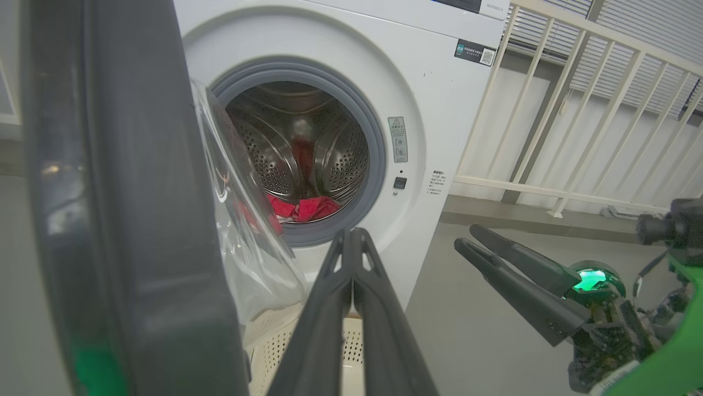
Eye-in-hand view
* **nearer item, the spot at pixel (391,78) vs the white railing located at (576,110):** the spot at pixel (391,78)
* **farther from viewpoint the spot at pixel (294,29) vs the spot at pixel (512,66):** the spot at pixel (512,66)
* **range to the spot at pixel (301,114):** 0.8 m
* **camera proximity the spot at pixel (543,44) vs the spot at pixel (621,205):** the spot at pixel (543,44)
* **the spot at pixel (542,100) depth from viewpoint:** 1.4 m
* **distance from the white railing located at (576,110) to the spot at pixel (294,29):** 1.6 m
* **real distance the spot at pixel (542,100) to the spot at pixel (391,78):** 1.4 m
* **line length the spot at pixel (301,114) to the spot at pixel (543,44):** 1.3 m
